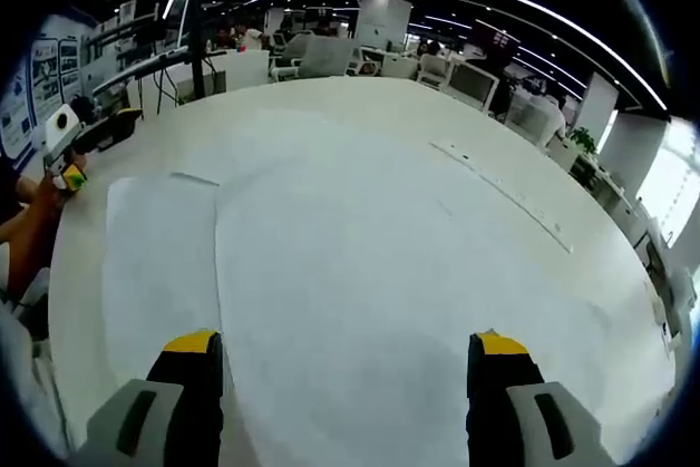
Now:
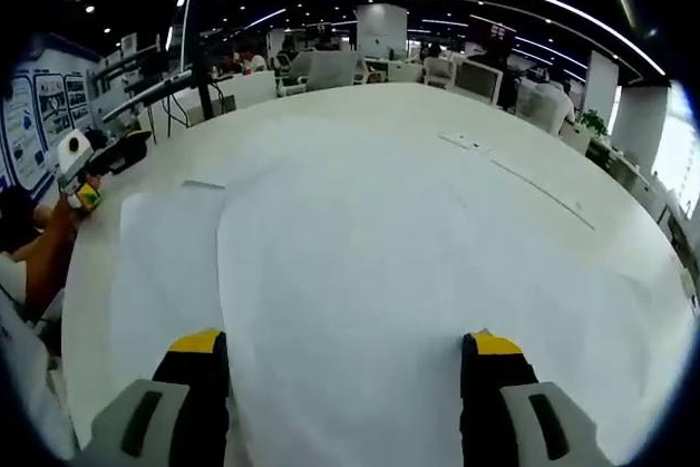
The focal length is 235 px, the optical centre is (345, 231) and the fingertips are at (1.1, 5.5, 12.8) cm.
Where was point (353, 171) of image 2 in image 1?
[345, 174]
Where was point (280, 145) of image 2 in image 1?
[272, 137]
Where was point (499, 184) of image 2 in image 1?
[485, 201]
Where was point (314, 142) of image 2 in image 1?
[307, 137]
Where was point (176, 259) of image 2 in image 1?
[166, 253]
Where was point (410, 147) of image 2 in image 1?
[402, 153]
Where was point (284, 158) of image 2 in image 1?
[276, 153]
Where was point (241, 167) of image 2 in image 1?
[232, 158]
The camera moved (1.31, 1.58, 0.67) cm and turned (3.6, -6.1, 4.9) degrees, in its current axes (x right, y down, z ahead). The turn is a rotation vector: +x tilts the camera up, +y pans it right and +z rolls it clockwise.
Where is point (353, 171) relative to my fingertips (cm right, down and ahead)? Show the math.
Same point in image 1: (345, 174)
Lens distortion: small
Without the rotation = (345, 174) rotated by (-3.6, 6.1, -4.9) degrees = (366, 188)
Shift in y = 188 - 171 = 17 px
Pixels from centre = 188 - 231 = -43 px
Depth = (focal length · move down - pixels from centre · move ahead) / shift = (235 · 1.58 - (-43) · 0.67) / 17 = (371.3 - (-28.81)) / 17 = 400.11 / 17 = 23.5 cm
Right of the camera ≈ 0.9 cm
Down from the camera ≈ -6.2 cm
From the fingertips = (right, down, depth) - fingertips = (0.9, -6.2, 23.5) - (1.1, 5.5, 12.8) = (-0.2, -11.7, 10.7) cm
Between the fingers? no
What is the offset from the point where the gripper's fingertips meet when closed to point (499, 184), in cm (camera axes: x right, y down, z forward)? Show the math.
Same point in image 1: (485, 201)
Lens distortion: too large to triangulate
Depth by eye ≈ 23.4 cm
Right of the camera ≈ 18.6 cm
Down from the camera ≈ -5.7 cm
From the fingertips = (right, down, depth) - fingertips = (18.6, -5.7, 23.4) - (1.1, 5.5, 12.8) = (17.5, -11.2, 10.6) cm
Between the fingers? no
